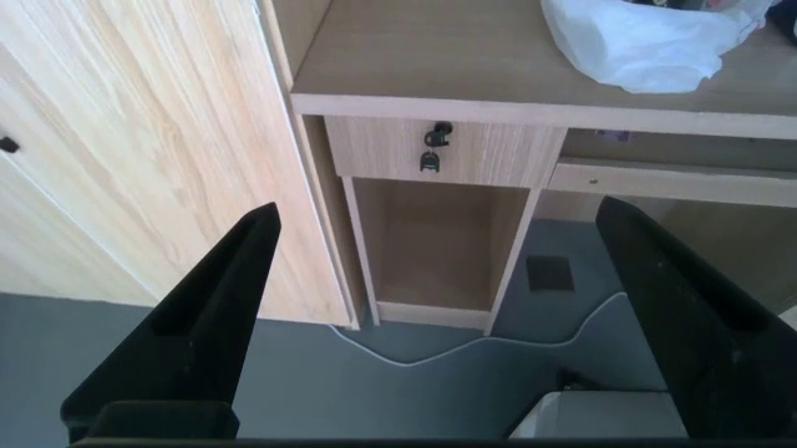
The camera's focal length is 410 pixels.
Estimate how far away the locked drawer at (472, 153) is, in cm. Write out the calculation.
Actual span ≈ 28.7 cm
Edge pixels: (331, 146), (555, 158)
Span in the image = √((555 - 331)² + (158 - 146)²) = 224 px
Depth = focal length × actual span / span in the image = 410 × 28.7 / 224 = 52.5 cm
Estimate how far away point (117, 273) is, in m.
0.830
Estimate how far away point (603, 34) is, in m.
0.432
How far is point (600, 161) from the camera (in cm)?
53.4
